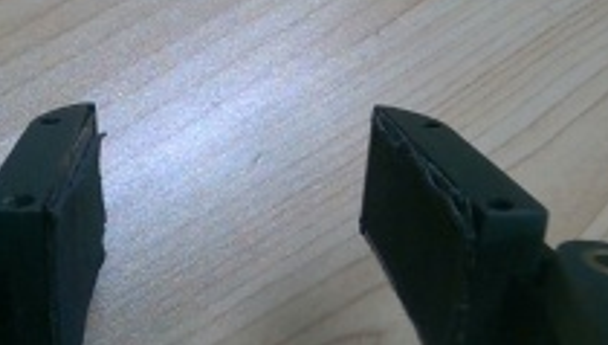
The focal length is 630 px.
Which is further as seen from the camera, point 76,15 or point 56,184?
point 76,15

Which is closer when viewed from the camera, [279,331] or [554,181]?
[279,331]

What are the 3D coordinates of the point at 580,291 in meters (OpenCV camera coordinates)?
(0.028, 0.012, 0.071)

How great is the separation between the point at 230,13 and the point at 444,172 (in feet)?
0.256

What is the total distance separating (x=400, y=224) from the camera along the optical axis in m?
0.097

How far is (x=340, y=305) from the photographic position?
0.126 meters

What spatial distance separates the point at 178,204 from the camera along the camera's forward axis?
0.398ft

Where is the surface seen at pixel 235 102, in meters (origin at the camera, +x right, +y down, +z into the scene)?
(-0.015, -0.015, 0.136)

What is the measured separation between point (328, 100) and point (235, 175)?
0.100 ft

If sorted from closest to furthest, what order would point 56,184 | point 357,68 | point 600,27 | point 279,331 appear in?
point 56,184
point 279,331
point 357,68
point 600,27

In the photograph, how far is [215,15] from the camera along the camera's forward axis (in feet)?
0.469

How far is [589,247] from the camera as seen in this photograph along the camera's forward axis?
7.9cm

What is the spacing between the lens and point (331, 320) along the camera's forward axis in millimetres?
124

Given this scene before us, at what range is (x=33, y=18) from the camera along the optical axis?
0.410 feet

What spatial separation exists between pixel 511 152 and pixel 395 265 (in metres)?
0.071

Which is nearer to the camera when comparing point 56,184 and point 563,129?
point 56,184

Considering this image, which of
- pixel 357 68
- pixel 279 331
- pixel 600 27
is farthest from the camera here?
pixel 600 27

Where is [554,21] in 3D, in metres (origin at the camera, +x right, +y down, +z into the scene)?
(0.067, -0.041, 0.185)

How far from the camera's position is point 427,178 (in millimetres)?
88

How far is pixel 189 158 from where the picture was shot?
12.6 centimetres

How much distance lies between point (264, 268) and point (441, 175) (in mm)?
49

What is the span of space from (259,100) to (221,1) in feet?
0.088
